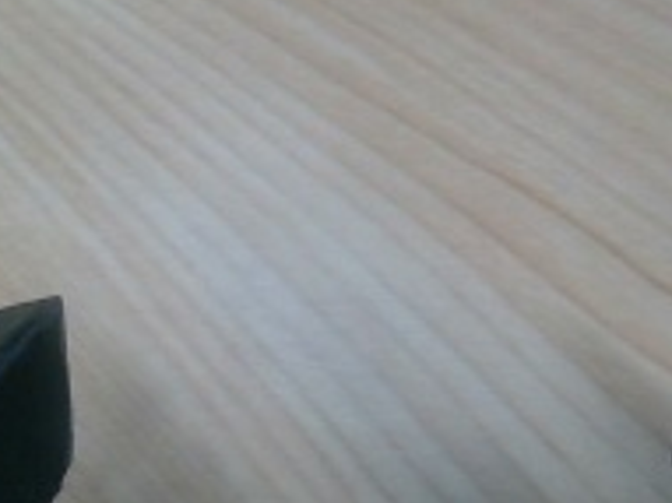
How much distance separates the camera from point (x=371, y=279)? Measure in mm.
139 millimetres
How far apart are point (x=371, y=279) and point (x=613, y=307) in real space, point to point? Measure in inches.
1.7 inches
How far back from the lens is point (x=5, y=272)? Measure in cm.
13.3 centimetres
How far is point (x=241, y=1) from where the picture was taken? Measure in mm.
188 millimetres
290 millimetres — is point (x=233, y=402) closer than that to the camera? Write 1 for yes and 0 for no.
1
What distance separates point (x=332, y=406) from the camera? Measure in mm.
123 millimetres
